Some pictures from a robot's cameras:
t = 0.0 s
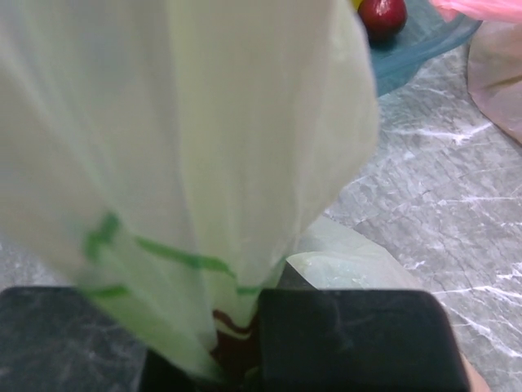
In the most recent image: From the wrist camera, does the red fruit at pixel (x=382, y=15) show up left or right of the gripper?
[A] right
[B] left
[A] right
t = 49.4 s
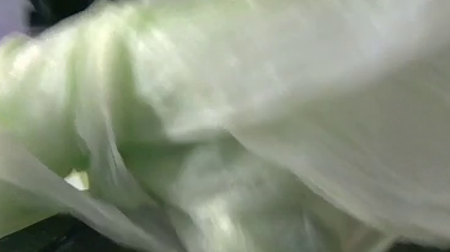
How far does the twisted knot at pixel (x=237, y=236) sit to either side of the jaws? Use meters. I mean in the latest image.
0.003 m to the left.
